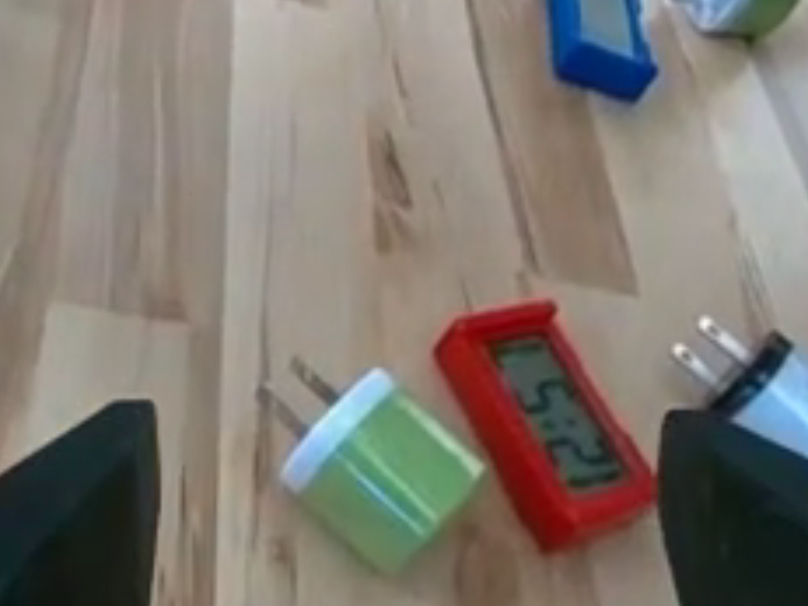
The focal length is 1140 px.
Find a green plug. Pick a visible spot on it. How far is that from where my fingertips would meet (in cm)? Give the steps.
Where the fingertips would meet: pixel (411, 479), depth: about 11.0 cm
Green plug: pixel (386, 471), depth: about 24.7 cm
Forward = object depth - fingertip depth = 24.7 - 11.0 = 13.7 cm
Right of the fingertips: about 0.7 cm
Down from the fingertips: about 2.2 cm
Total distance = sqrt(forward^2 + right^2 + down^2) = sqrt(13.7^2 + 0.7^2 + 2.2^2) = 13.9 cm
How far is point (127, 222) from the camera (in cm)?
30.5
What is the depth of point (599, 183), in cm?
38.3
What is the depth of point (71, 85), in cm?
33.0
